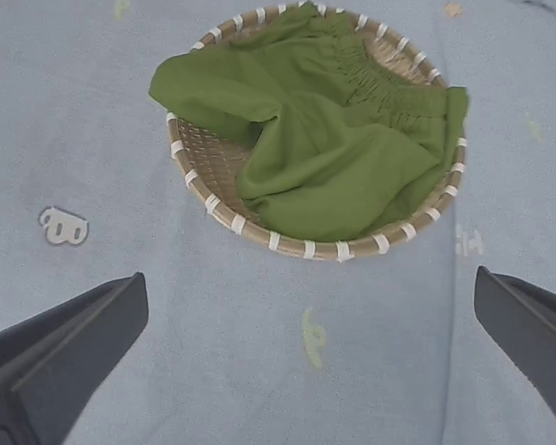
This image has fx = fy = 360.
Q: Which is further off, the spot at (268, 178) or the spot at (166, 57)?
A: spot at (166, 57)
Q: Camera distance of the spot at (133, 5)? In cm, please.
A: 39.9
Q: Range to the spot at (501, 196)? In cm, please.
A: 39.2
Q: The spot at (133, 5) to the spot at (501, 196), how far? In cm, please.
A: 53.1
Q: Estimate the distance between the camera and the spot at (547, 228). In cm, please.
A: 38.8
Q: Depth of the spot at (483, 82) from the viewer? In cm, please.
A: 43.8
Q: Give the depth of the spot at (55, 41) relative to the camera. In cm, please.
A: 37.0
Q: Tell me the distance between the spot at (166, 57) and the spot at (547, 228). In cm, please.
A: 51.3
